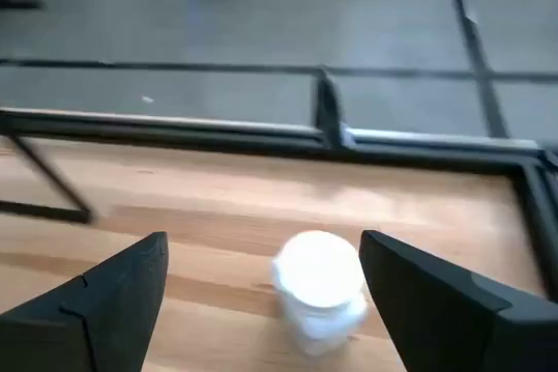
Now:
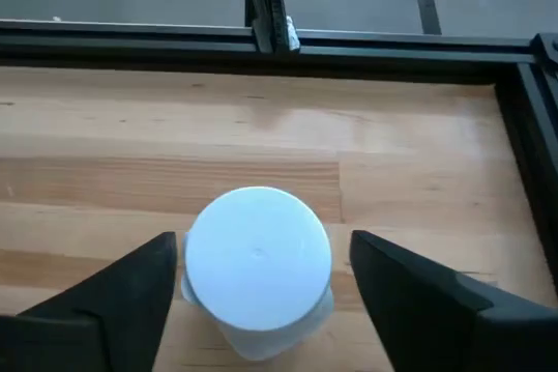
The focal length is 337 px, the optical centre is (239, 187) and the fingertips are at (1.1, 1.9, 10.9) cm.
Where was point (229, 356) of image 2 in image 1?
[291, 359]
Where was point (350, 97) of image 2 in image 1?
[391, 182]
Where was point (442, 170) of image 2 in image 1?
[464, 240]
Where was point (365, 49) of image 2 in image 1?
[404, 149]
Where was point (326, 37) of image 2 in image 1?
[375, 140]
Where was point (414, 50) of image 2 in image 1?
[442, 151]
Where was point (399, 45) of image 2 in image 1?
[430, 147]
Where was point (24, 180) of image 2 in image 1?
[159, 224]
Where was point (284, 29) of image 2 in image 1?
[341, 132]
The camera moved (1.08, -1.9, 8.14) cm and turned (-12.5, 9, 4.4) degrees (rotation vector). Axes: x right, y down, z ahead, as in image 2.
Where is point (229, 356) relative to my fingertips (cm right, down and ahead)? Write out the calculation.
Same point in image 1: (291, 359)
Lens distortion: small
Without the rotation = (291, 359) rotated by (12.5, -9, -4.4) degrees = (245, 271)
Shift in y = 271 − 356 = -85 px
Pixels from centre = 271 − 187 = 84 px
Depth = (focal length × move down − pixels from centre × move ahead) ÷ shift = (337 × (-1.9) − 84 × 8.14) ÷ (-85) = (-640.3 − 683.76) ÷ (-85) = -1324.06 ÷ (-85) = 15.6 cm
Right of the camera = (x − centre x) × depth ÷ focal length = (229 − 239) × 15.6 ÷ 337 = -0.5 cm
Down from the camera = (y − centre y) × depth ÷ focal length = (356 − 187) × 15.6 ÷ 337 = 7.8 cm
From the fingertips = (right, down, depth) − fingertips = (-0.5, 7.8, 15.6) − (1.1, 1.9, 10.9) = (-1.6, 5.9, 4.7) cm
Between the fingers? no
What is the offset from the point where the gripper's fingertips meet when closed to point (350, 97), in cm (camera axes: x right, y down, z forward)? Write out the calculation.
Same point in image 1: (391, 182)
Lens distortion: small
Without the rotation = (391, 182) rotated by (12.5, -9, -4.4) degrees = (331, 100)
Shift in x = 331 − 350 = -19 px
Pixels from centre = 331 − 239 = 92 px
Depth = (focal length × move right − pixels from centre × move ahead) ÷ shift = (337 × 1.08 − 92 × 8.14) ÷ (-19) = (363.96 − 748.88) ÷ (-19) = -384.92 ÷ (-19) = 20.3 cm
Right of the camera = (x − centre x) × depth ÷ focal length = (350 − 239) × 20.3 ÷ 337 = 6.7 cm
Down from the camera = (y − centre y) × depth ÷ focal length = (97 − 187) × 20.3 ÷ 337 = -5.4 cm
From the fingertips = (right, down, depth) − fingertips = (6.7, -5.4, 20.3) − (1.1, 1.9, 10.9) = (5.6, -7.3, 9.4) cm
Between the fingers? no
